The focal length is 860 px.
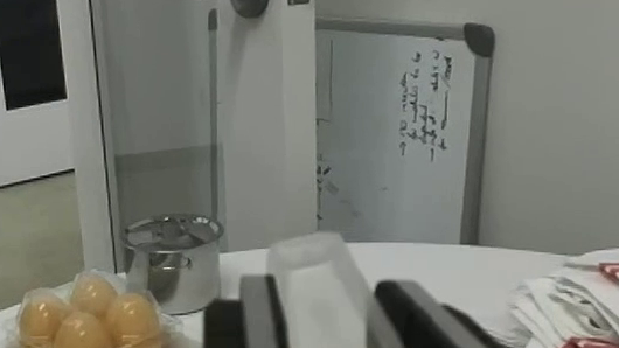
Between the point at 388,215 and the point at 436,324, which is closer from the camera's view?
the point at 436,324

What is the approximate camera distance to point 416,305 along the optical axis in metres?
0.165

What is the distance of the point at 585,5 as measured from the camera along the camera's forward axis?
105.6 centimetres

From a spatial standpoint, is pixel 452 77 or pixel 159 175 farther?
pixel 159 175

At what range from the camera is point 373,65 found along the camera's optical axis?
1.299 meters

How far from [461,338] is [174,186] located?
1.306 m

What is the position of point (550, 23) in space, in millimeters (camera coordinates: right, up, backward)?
(278, 175, -1092)

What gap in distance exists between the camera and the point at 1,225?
349.9 centimetres

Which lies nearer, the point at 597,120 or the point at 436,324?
the point at 436,324

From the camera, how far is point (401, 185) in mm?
1275

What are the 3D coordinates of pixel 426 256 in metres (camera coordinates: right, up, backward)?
(0.116, -0.084, -0.889)

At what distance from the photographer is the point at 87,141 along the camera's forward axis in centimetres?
160.8

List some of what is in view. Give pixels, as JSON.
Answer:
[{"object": "see-through greyish jug", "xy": [339, 347]}]

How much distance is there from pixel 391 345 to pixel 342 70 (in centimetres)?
120.7

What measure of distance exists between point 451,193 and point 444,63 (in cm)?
17.3

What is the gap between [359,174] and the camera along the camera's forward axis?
1342mm

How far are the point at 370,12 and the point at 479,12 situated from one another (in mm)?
192

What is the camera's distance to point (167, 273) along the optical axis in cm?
74.6
